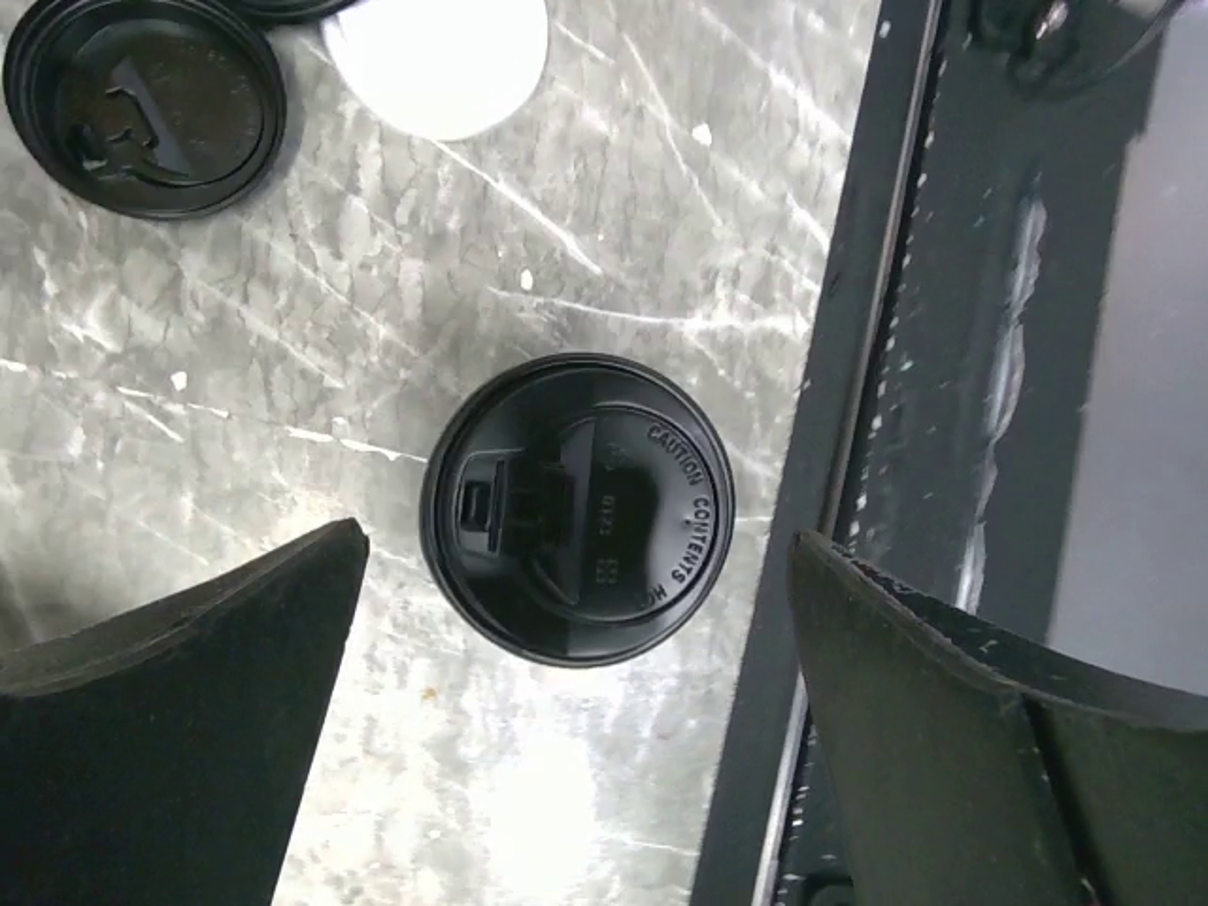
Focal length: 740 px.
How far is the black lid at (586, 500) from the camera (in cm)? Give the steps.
True size ≈ 8.4 cm
Opposite edges: (468, 619), (688, 399)
Size in the image = √((688 − 468)² + (619 − 399)²) = 311 px
Depth = focal length × true size ÷ size in the image = 740 × 8.4 ÷ 311 = 20.0 cm
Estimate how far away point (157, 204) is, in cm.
27.2
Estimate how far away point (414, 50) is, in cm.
28.3
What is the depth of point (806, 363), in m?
0.346
